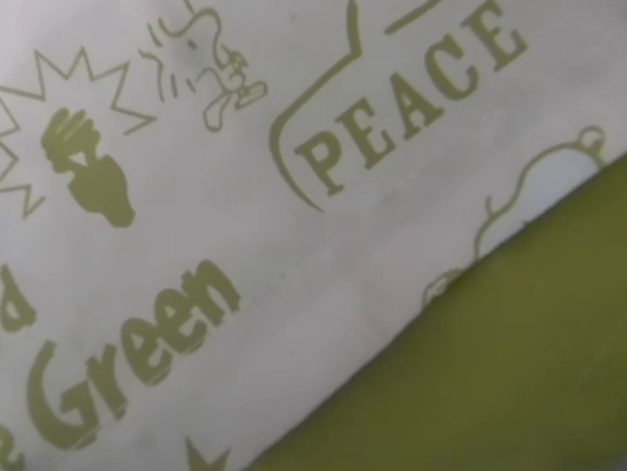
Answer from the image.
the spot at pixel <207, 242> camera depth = 10.3 centimetres
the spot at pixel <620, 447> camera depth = 10.9 centimetres
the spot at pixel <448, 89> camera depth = 10.5 centimetres
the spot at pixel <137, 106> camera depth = 11.0 centimetres
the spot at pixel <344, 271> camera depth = 10.2 centimetres
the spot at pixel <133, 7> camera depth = 10.7 centimetres
